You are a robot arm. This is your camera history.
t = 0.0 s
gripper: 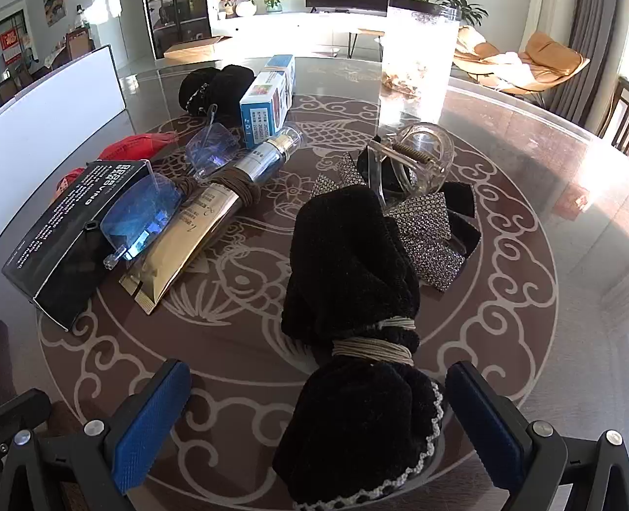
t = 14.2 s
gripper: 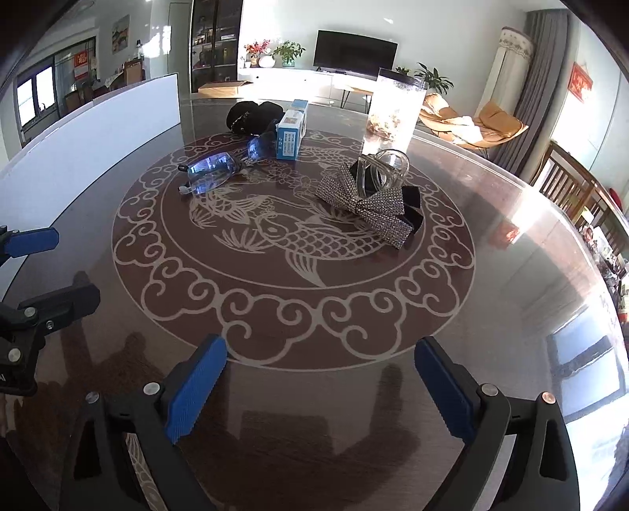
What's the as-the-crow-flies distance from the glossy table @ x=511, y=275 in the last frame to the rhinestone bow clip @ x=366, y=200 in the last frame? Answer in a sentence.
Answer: They're about 16.5 cm apart.
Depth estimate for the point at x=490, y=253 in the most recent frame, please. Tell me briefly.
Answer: Looks like 19.9 cm.
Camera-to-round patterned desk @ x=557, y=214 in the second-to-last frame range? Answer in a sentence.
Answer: Its depth is about 17.1 cm.
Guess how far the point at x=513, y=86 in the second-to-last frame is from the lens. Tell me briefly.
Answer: 117.2 cm from the camera.
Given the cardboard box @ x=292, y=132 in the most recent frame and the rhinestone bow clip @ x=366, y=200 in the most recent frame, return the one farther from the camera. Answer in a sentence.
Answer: The cardboard box is deeper.
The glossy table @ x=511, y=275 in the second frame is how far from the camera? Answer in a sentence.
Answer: It's roughly 18.3 cm from the lens.
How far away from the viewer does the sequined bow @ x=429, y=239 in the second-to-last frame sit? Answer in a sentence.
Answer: The camera is 12.3 cm from the sequined bow @ x=429, y=239 in the second-to-last frame.
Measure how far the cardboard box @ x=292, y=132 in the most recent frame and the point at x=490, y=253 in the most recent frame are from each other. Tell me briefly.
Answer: approx 23.7 cm
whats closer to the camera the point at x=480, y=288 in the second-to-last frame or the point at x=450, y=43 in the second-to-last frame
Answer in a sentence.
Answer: The nearer one is the point at x=480, y=288 in the second-to-last frame.
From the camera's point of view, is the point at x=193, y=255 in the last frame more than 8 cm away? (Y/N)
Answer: Y
